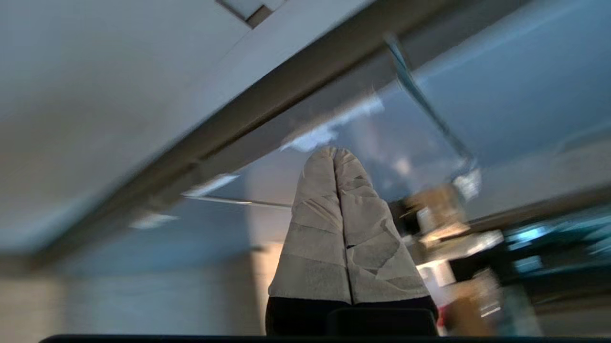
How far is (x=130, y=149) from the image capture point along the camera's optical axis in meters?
0.49

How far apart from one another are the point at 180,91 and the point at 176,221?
0.30 metres

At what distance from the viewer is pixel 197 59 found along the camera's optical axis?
0.34 meters

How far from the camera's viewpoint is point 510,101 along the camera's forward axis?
44.6cm

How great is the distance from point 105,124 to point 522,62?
0.51 metres

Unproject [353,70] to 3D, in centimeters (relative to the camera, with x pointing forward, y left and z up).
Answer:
(34.9, -5.7, 11.4)

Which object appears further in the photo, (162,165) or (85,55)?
(162,165)

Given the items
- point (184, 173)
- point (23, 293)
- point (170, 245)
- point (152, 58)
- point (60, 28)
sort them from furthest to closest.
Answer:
point (23, 293), point (170, 245), point (184, 173), point (152, 58), point (60, 28)

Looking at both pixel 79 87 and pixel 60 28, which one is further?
pixel 79 87

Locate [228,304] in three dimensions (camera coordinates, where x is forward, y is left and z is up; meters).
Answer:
(1.451, 0.341, -0.608)

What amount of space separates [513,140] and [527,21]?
1.450 feet

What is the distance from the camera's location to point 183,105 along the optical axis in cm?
41.9

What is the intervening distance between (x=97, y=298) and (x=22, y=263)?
268 mm

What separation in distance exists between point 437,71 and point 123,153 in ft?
1.51

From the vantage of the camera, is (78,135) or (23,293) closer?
(78,135)

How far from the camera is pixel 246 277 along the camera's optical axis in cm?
159.9

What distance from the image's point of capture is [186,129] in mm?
477

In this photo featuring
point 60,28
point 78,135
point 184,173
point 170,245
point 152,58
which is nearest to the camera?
point 60,28

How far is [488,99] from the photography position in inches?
16.56

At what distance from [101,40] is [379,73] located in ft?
0.90

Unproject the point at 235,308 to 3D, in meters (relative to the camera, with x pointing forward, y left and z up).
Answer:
(1.475, 0.313, -0.638)

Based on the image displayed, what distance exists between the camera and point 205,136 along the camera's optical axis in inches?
19.21

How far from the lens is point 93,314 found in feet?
3.41
